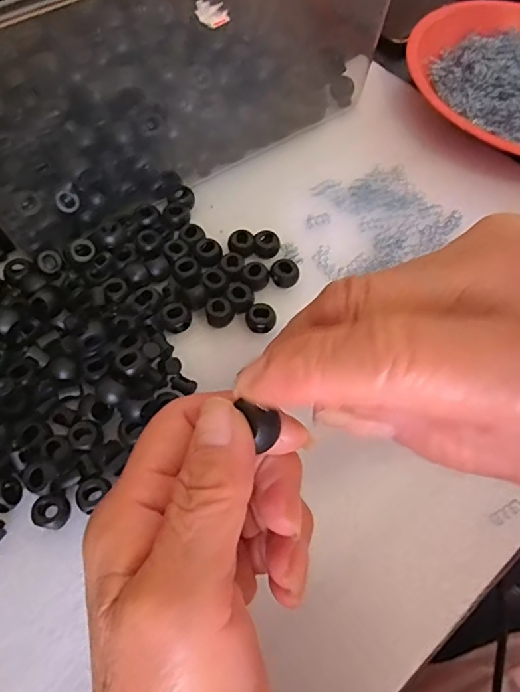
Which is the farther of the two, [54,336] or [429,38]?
[429,38]

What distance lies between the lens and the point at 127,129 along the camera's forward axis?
332mm

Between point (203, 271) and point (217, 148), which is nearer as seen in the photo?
point (203, 271)

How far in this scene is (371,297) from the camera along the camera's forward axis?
0.13m

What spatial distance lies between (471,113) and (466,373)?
395 mm

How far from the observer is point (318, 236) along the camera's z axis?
1.210ft

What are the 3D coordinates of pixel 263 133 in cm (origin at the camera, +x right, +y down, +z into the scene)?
(0.3, -16.3, 39.8)

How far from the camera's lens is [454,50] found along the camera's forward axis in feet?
1.58

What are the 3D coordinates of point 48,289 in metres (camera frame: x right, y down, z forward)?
(-0.131, -0.035, 0.320)

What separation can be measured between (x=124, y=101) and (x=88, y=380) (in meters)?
0.18

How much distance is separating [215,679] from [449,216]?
13.77 inches

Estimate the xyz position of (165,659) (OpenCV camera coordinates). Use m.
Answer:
(-0.022, 0.073, 0.121)

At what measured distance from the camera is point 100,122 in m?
0.33

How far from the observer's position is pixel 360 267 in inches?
14.12

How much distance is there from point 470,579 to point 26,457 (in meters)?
0.24

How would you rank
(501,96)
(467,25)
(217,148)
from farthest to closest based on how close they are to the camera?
(467,25) → (501,96) → (217,148)

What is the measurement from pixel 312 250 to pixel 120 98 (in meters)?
0.16

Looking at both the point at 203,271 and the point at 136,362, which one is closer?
the point at 136,362

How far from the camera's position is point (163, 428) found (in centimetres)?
17.1

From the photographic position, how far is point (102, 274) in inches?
13.29

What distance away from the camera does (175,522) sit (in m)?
0.14

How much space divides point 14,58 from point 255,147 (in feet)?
0.57

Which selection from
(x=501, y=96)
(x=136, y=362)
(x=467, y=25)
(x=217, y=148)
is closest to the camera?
(x=136, y=362)
